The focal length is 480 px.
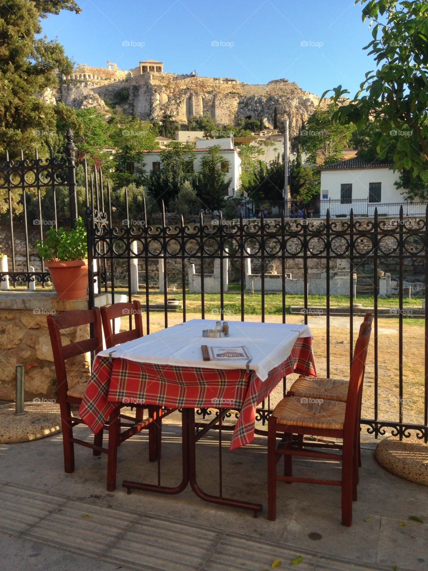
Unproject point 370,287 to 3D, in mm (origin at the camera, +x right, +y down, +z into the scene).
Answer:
(6696, 105, 20469)

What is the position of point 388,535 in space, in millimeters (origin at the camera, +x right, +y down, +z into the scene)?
(860, 1234, 2365)

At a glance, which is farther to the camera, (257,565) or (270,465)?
(270,465)

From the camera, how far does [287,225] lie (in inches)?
146

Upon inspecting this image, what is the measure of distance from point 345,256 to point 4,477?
9.06 feet

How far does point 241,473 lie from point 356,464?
2.37ft

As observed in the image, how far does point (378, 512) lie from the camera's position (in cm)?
259

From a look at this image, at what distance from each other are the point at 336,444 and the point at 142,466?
1286 mm

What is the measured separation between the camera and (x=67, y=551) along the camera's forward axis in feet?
7.41

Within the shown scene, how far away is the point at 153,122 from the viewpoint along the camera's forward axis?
7569 centimetres

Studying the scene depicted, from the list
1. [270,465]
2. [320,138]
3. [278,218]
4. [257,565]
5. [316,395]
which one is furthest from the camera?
[320,138]

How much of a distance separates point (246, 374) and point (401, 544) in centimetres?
108

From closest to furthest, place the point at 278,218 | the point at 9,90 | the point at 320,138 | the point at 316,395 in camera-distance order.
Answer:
1. the point at 316,395
2. the point at 9,90
3. the point at 278,218
4. the point at 320,138

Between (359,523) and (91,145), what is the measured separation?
136 feet

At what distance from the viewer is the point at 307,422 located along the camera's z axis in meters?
2.49

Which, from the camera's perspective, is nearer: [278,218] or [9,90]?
[9,90]

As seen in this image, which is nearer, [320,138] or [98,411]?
[98,411]

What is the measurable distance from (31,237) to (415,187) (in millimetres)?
24614

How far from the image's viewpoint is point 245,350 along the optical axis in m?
2.66

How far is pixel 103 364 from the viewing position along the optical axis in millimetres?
2727

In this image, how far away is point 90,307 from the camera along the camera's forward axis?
4.43m

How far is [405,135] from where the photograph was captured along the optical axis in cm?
312

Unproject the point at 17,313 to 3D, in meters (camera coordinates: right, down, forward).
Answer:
(-1.87, 0.27, 4.57)
